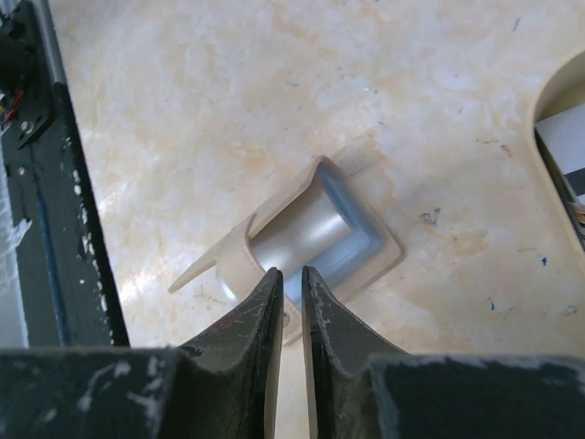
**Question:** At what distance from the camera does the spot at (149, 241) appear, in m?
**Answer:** It's 0.344 metres away.

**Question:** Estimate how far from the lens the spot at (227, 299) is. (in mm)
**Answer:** Depth: 293 millimetres.

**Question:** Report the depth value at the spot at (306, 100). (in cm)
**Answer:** It's 28.3 centimetres away.

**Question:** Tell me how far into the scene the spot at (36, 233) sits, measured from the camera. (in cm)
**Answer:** It's 42.5 centimetres away.

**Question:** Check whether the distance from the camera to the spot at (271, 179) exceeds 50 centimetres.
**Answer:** No.

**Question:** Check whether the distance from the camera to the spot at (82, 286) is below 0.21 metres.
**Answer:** No.

